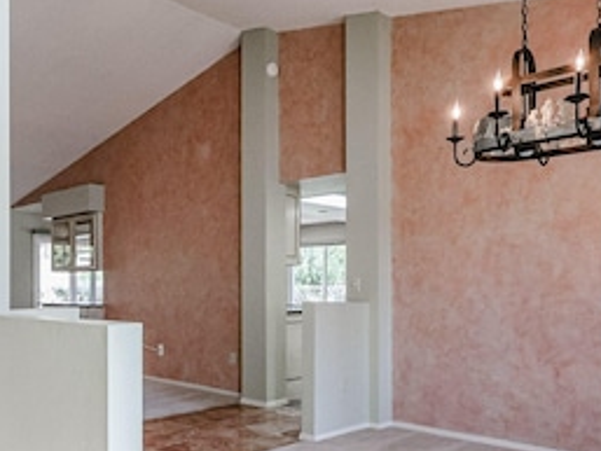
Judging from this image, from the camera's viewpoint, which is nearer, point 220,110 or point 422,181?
point 422,181

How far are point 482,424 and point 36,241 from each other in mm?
7112

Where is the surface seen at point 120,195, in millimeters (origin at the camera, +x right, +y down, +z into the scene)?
(-2223, -352, 7379)

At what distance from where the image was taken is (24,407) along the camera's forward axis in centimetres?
203

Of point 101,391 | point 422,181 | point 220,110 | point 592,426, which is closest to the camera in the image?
point 101,391

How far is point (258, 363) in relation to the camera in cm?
575

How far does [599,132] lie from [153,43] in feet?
14.5

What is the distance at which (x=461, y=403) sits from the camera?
4755mm

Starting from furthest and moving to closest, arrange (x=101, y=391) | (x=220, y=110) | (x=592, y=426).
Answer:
(x=220, y=110)
(x=592, y=426)
(x=101, y=391)

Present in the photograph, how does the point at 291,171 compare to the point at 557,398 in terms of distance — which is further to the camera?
the point at 291,171

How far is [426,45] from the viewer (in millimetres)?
5123

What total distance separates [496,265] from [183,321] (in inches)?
133

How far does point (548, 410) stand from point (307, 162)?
9.06 ft

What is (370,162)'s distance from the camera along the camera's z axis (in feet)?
16.9

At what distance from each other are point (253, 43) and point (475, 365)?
3.45 meters

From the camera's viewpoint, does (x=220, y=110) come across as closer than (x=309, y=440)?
No

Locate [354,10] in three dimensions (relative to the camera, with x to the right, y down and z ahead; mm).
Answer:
(377, -1677, 5224)

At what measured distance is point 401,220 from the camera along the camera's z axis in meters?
5.12

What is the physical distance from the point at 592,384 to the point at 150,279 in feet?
14.9

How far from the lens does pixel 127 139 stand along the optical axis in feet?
24.0

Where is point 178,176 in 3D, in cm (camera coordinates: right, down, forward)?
(-136, -51, 671)

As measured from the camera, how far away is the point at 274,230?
5809mm

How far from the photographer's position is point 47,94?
6.24 meters
